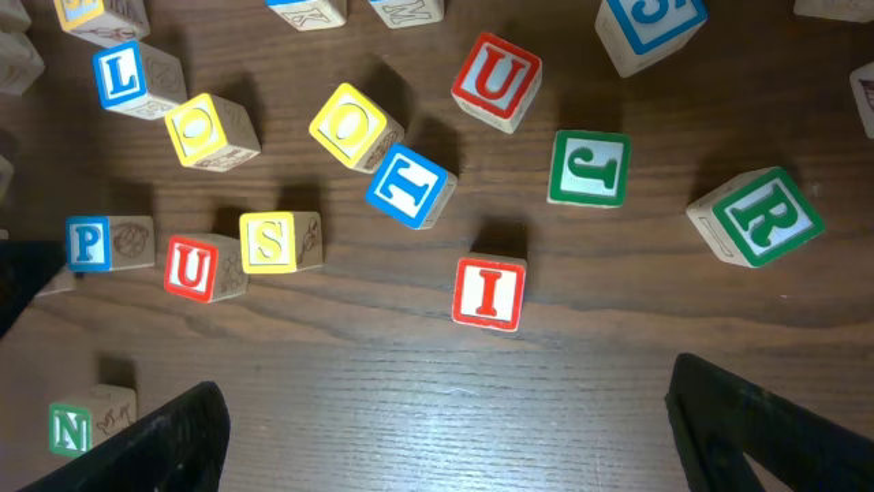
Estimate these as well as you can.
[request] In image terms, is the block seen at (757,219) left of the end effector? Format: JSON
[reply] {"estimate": false}
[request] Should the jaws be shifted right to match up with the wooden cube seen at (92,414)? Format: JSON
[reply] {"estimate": false}
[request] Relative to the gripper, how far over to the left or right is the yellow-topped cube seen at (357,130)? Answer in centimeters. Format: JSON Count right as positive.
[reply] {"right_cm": -3.6}
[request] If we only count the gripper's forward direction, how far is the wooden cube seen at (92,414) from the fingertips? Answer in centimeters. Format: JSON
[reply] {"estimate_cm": 11.4}
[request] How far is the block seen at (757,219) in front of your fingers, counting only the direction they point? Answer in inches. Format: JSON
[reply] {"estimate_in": 3.5}
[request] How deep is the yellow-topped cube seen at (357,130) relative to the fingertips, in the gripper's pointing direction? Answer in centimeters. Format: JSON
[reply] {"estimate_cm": 13.6}
